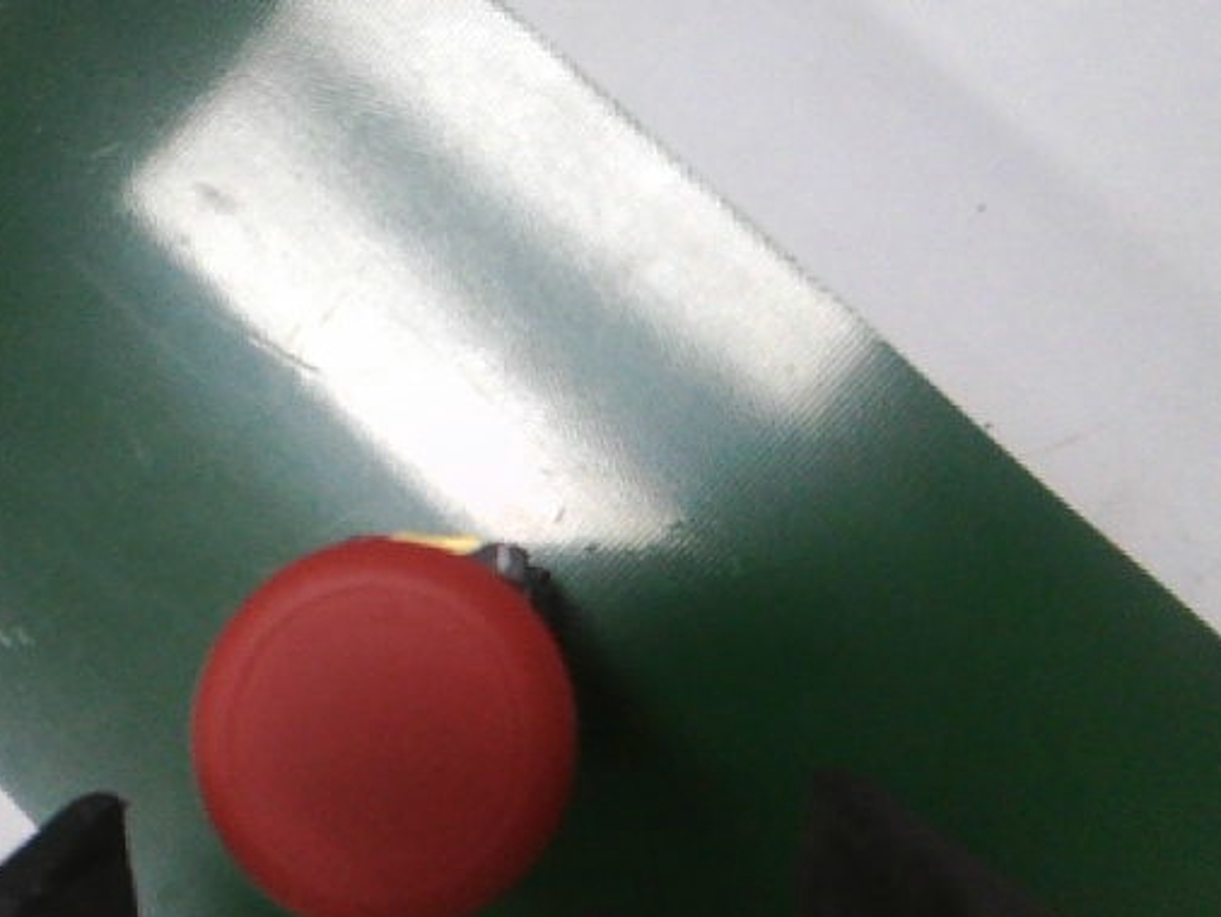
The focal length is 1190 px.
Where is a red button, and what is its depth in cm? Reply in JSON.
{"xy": [382, 713], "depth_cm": 11.8}
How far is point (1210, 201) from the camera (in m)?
0.247
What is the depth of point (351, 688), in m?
0.119
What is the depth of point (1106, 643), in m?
0.177
